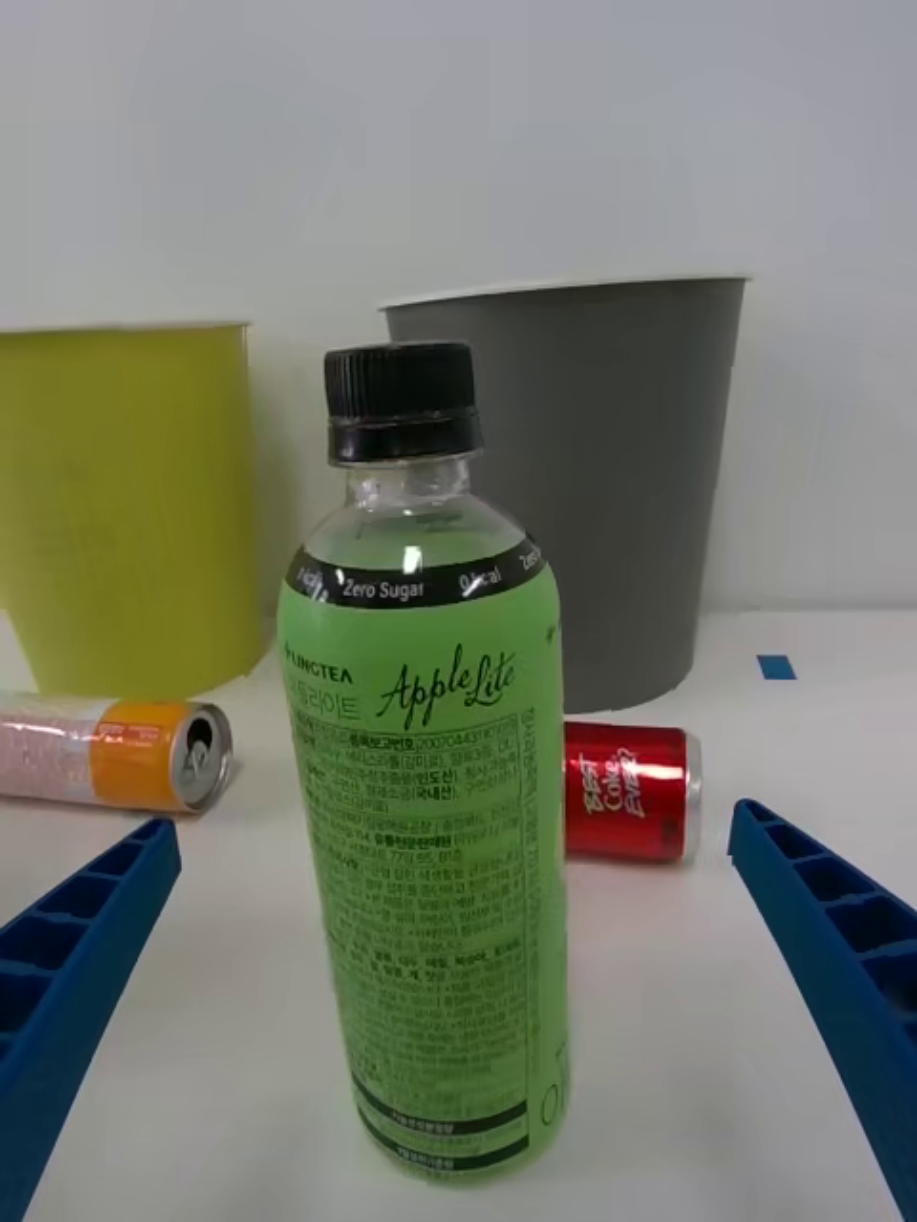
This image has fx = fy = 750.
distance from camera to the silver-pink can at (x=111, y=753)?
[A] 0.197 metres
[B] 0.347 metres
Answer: [B] 0.347 metres
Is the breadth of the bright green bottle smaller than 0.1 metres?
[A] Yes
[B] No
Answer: [A] Yes
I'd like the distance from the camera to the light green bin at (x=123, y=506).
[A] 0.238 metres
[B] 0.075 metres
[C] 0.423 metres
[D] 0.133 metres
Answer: [C] 0.423 metres
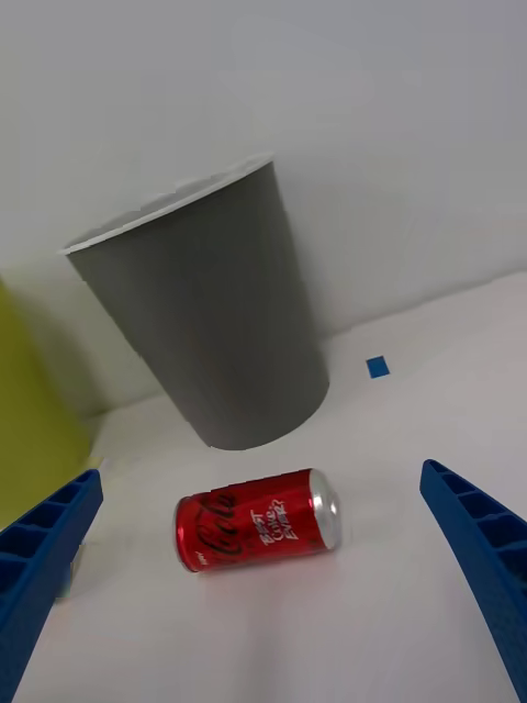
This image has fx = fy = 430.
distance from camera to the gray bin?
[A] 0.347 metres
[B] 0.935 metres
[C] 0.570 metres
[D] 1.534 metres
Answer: [A] 0.347 metres
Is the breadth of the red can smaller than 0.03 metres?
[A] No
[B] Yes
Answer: [A] No
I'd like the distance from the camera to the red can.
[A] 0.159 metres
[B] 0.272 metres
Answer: [B] 0.272 metres
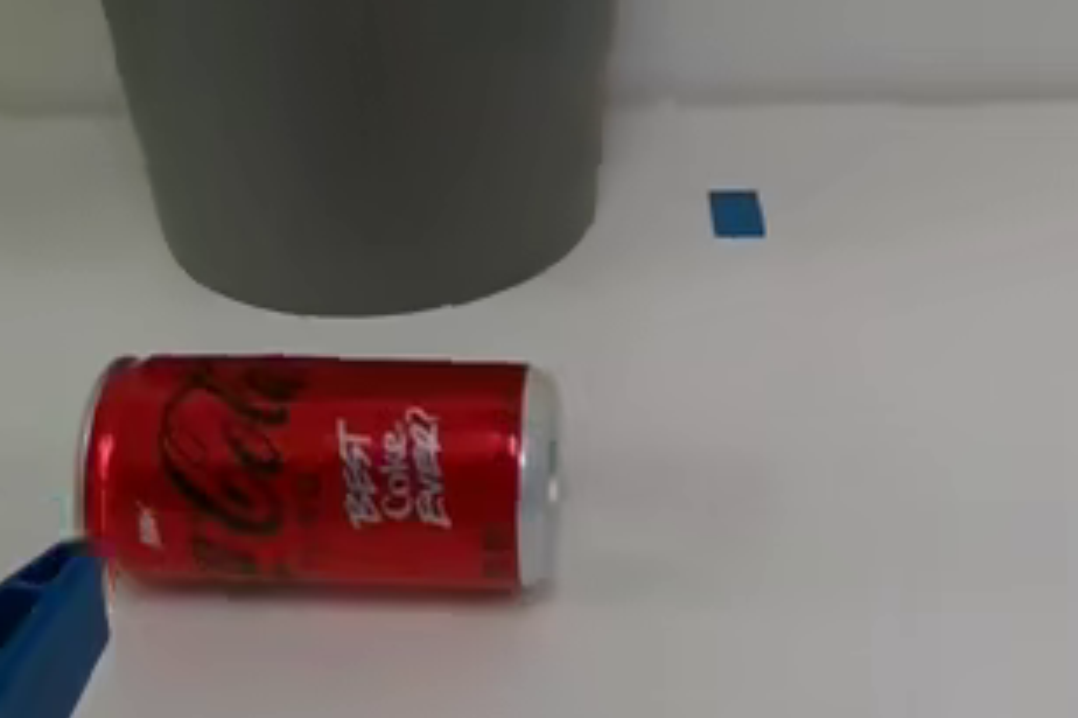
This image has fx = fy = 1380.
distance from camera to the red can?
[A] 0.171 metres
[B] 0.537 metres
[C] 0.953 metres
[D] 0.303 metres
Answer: [D] 0.303 metres
